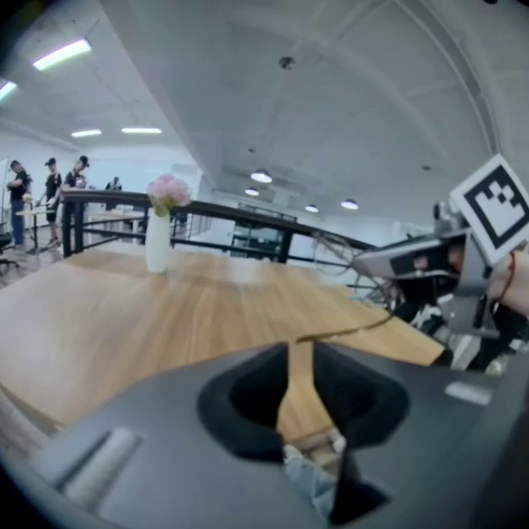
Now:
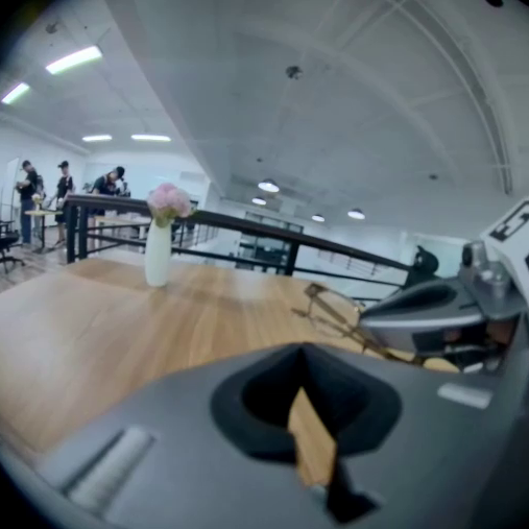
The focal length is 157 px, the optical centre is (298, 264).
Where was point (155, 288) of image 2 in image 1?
[156, 274]
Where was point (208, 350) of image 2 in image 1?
[209, 324]
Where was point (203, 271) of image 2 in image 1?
[200, 258]
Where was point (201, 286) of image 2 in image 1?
[199, 271]
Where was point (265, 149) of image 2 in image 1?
[257, 139]
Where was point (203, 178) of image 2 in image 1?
[195, 170]
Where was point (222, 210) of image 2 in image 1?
[216, 200]
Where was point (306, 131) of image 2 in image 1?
[299, 121]
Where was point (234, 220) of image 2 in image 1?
[228, 210]
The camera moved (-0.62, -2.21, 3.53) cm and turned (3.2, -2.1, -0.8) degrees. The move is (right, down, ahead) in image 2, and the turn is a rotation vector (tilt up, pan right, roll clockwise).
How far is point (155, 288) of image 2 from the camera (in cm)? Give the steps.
Same point in image 1: (156, 274)
Lens distortion: too large to triangulate
Estimated depth ≈ 36.0 cm
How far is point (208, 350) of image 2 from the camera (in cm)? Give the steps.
Same point in image 1: (209, 324)
Lens distortion: too large to triangulate
Estimated depth ≈ 23.5 cm
